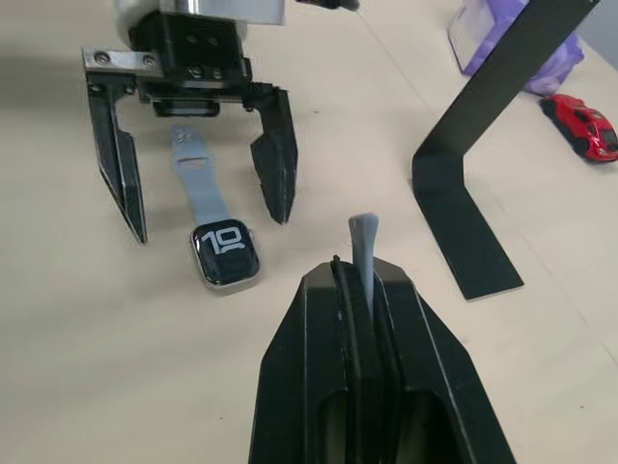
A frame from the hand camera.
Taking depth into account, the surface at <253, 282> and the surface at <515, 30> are 20.0 cm apart.
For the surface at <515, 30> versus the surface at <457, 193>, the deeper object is the surface at <457, 193>.
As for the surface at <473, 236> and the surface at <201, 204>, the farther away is the surface at <473, 236>.
